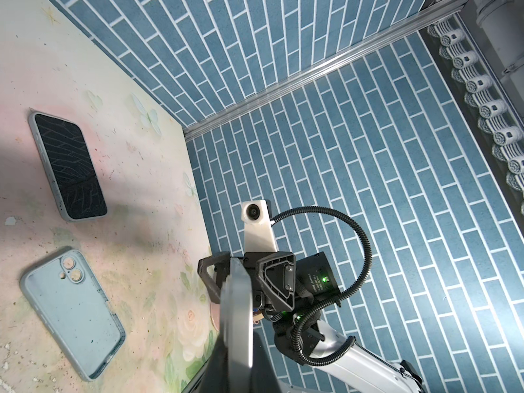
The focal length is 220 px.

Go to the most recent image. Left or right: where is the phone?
left

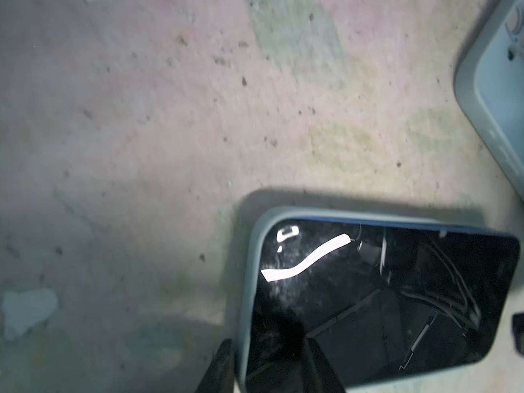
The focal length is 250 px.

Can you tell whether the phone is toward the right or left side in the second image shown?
right

